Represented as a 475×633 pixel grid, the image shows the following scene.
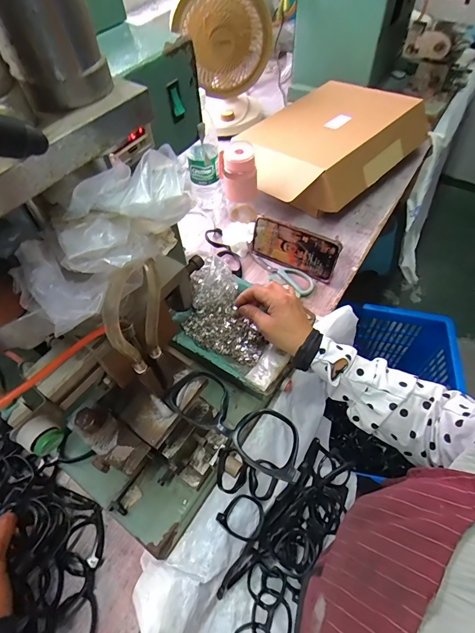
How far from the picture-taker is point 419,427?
0.394 meters

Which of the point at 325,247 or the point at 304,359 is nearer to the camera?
the point at 304,359

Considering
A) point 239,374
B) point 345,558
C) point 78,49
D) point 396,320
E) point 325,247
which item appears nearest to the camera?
point 78,49

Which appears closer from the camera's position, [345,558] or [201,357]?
[345,558]

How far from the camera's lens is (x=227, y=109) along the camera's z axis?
3.064 ft

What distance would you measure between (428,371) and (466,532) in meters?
0.889

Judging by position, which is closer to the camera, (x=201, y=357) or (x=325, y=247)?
(x=201, y=357)

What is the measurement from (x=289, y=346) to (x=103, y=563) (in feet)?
1.119

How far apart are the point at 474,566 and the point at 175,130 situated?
0.396 meters

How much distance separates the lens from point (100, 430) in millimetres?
303

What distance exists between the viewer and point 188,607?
0.372 m

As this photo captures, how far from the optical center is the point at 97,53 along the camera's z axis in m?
0.153

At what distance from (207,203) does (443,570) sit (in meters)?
0.749

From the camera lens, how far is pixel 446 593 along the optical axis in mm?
220

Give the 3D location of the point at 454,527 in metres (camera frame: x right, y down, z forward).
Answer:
(0.151, 0.147, 0.240)

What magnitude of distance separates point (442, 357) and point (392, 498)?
31.64 inches

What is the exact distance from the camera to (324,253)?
0.607 metres

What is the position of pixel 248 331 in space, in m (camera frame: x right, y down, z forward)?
(0.016, 0.023, 0.508)

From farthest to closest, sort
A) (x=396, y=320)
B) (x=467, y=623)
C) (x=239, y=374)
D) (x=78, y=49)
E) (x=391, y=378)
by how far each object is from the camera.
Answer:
(x=396, y=320) > (x=239, y=374) > (x=391, y=378) > (x=467, y=623) > (x=78, y=49)

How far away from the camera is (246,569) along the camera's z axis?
1.419 ft

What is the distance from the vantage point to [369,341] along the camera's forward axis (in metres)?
1.163

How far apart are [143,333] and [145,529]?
10.49 inches

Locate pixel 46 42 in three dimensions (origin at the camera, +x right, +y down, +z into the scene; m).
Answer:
(-0.076, -0.110, 0.138)
